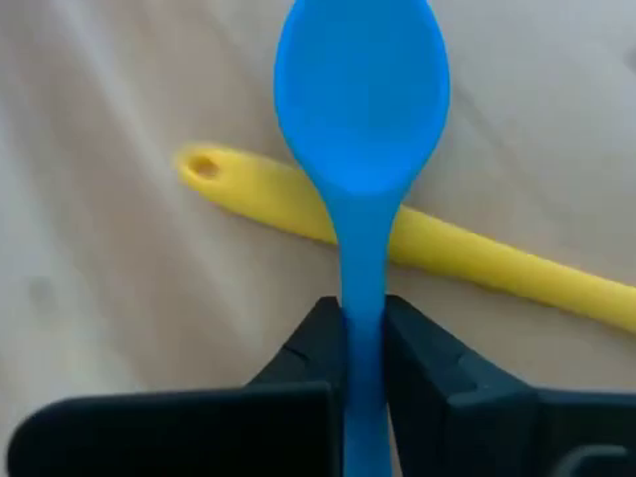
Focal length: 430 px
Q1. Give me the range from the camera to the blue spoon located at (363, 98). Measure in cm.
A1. 9.7

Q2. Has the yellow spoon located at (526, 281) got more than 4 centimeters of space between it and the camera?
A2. yep

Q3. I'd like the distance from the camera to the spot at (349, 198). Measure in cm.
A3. 9.6

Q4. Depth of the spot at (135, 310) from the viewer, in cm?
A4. 12.6

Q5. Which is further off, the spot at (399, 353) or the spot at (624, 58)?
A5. spot at (624, 58)

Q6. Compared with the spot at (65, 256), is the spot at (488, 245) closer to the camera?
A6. yep

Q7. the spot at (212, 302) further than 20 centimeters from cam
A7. nope

